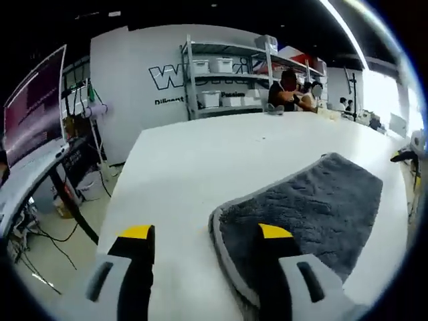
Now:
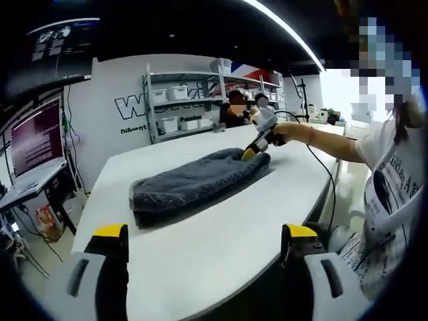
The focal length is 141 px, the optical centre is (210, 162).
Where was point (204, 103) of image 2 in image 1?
[248, 80]
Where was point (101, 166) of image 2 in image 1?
[130, 138]
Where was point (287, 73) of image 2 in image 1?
[331, 63]
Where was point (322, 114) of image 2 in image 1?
[365, 115]
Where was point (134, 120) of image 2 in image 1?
[171, 91]
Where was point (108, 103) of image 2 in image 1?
[141, 72]
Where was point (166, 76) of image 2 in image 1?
[208, 47]
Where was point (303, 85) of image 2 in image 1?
[354, 81]
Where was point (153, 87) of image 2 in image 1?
[194, 57]
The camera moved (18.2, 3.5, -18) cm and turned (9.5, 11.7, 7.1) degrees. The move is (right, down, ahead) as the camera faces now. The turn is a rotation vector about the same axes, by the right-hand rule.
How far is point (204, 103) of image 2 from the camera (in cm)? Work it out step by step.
Match in image 1: (248, 80)
Lens distortion: too large to triangulate
Estimated depth ≈ 310.9 cm
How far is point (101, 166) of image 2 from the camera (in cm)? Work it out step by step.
Match in image 1: (130, 138)
Lens distortion: too large to triangulate
Estimated depth ≈ 202.2 cm
